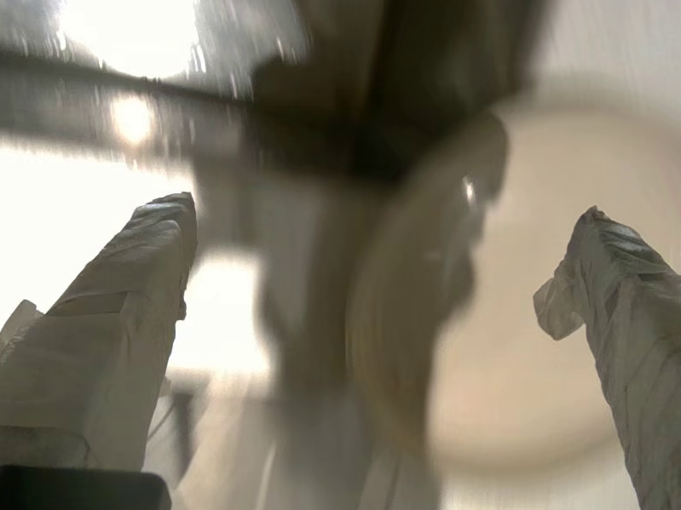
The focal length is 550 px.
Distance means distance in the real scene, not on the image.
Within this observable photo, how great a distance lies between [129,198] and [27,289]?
0.06 m

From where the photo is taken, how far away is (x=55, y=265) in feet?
0.76

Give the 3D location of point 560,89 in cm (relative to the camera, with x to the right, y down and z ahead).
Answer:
(9.9, -7.4, 24.7)

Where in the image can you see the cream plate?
(511, 370)

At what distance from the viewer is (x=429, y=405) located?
0.28 meters

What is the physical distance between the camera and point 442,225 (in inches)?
10.23

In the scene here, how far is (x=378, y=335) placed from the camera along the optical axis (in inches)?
10.51

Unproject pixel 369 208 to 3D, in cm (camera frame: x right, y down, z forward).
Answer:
(1.4, -2.2, 26.4)

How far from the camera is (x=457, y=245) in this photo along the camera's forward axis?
0.27 metres

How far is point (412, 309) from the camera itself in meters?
0.27

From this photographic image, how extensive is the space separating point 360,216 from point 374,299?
0.131 ft

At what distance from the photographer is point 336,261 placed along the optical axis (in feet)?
0.88

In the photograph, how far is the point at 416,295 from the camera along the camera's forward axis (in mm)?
271
